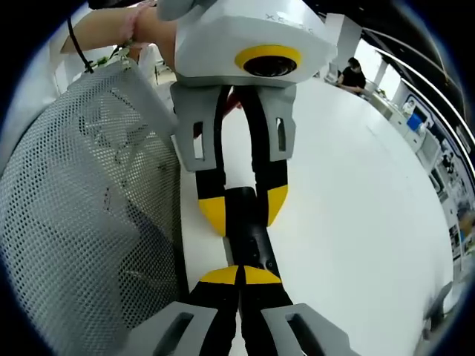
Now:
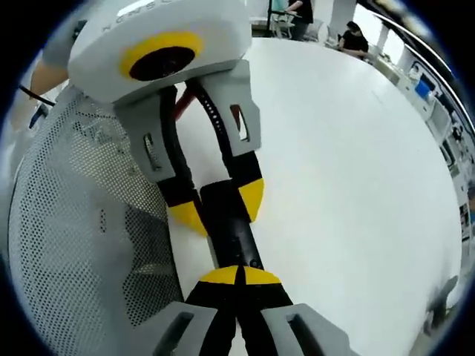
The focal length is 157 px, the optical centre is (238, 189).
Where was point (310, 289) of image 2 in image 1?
[319, 290]
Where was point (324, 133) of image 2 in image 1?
[325, 157]
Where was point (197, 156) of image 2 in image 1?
hidden
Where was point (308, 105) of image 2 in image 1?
[311, 133]
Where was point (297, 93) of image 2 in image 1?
[302, 121]
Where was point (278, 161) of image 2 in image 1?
[288, 176]
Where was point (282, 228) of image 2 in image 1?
[293, 232]
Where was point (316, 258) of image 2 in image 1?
[323, 261]
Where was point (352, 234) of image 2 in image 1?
[351, 242]
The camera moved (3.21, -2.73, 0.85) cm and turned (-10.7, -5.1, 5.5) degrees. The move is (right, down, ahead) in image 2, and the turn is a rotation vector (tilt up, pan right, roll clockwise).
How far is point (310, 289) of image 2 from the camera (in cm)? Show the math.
Same point in image 1: (319, 290)
Lens distortion: too large to triangulate
Depth ≈ 12.1 cm
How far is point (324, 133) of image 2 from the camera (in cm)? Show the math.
Same point in image 1: (325, 157)
Lens distortion: too large to triangulate
Depth ≈ 19.3 cm
